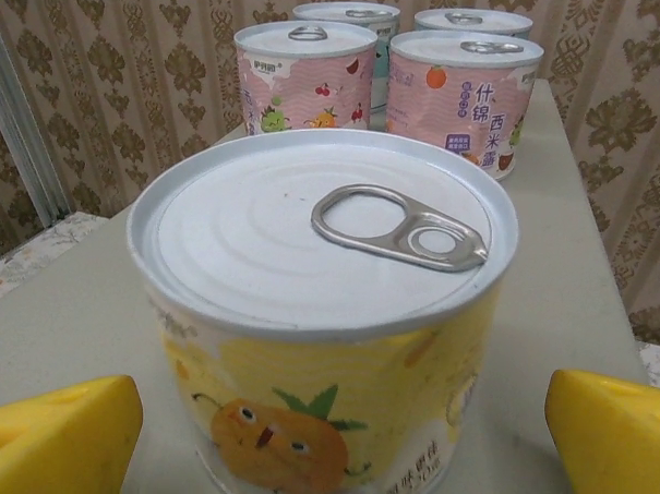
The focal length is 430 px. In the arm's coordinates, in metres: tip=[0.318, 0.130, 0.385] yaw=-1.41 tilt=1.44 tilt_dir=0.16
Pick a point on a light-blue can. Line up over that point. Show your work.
Light-blue can: at (478, 20)
Spot straight below the gripper: (343, 449)
Offset right in the image ≈ 0.094 m
Offset up in the image ≈ 0.252 m
Image right, in the arm's axes = (cos(yaw), sin(yaw)) = (cos(-1.41), sin(-1.41)) = (0.160, -0.987)
Image up, in the arm's axes = (-sin(yaw), cos(yaw)) = (0.987, 0.160)
Move = offset right × image right + offset up × image up = 0.094 × (0.160, -0.987) + 0.252 × (0.987, 0.160) = (0.264, -0.052) m
Target = tip + move = (0.318, 0.130) + (0.264, -0.052) = (0.582, 0.078) m
Distance to move = √(0.264² + (-0.052)²) = 0.269 m
Lined up before the move (within 0.02 m)? 0.269 ≥ 0.02, so no
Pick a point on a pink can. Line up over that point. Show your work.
Pink can: at (460, 85)
Spot straight below the gripper: (343, 449)
Offset right in the image ≈ 0.054 m
Offset up in the image ≈ 0.135 m
Image right, in the arm's axes = (cos(yaw), sin(yaw)) = (cos(-1.41), sin(-1.41)) = (0.160, -0.987)
Image up, in the arm's axes = (-sin(yaw), cos(yaw)) = (0.987, 0.160)
Move = offset right × image right + offset up × image up = 0.054 × (0.160, -0.987) + 0.135 × (0.987, 0.160) = (0.142, -0.032) m
Target = tip + move = (0.318, 0.130) + (0.142, -0.032) = (0.460, 0.098) m
Distance to move = √(0.142² + (-0.032)²) = 0.146 m
Lined up before the move (within 0.02 m)? 0.146 ≥ 0.02, so no
